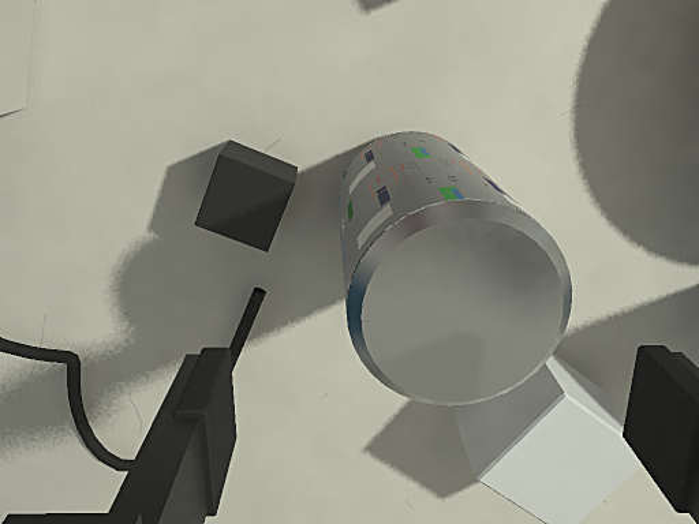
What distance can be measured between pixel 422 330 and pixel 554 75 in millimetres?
155

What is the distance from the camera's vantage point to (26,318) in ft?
0.998

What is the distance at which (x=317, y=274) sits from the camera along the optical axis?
0.302 metres

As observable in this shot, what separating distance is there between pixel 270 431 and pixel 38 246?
149 mm

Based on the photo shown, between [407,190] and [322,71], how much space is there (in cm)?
10.3

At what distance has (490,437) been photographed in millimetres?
290

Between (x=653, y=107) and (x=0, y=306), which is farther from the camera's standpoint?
(x=0, y=306)

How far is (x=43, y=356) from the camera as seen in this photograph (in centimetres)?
30.5

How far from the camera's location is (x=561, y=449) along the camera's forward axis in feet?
0.904

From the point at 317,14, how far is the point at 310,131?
0.160ft

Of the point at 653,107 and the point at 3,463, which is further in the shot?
the point at 3,463

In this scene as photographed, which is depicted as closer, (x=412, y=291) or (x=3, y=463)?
(x=412, y=291)

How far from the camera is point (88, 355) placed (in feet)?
1.027

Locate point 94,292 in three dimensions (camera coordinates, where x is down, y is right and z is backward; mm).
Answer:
(15, -123, -301)

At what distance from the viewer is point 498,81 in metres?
0.273

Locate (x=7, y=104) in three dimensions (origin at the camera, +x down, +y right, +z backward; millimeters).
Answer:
(-64, -138, -250)

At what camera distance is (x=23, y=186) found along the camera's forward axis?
0.921ft
